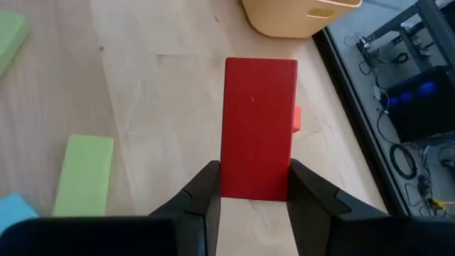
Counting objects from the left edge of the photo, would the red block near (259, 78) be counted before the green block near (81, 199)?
no
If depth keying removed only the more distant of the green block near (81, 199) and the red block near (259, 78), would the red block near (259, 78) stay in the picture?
yes
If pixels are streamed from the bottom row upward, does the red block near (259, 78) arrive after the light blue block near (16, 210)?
yes
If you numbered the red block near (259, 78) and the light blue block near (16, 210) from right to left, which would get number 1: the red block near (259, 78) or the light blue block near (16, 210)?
the red block
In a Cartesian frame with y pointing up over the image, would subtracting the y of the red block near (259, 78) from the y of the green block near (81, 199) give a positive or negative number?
negative
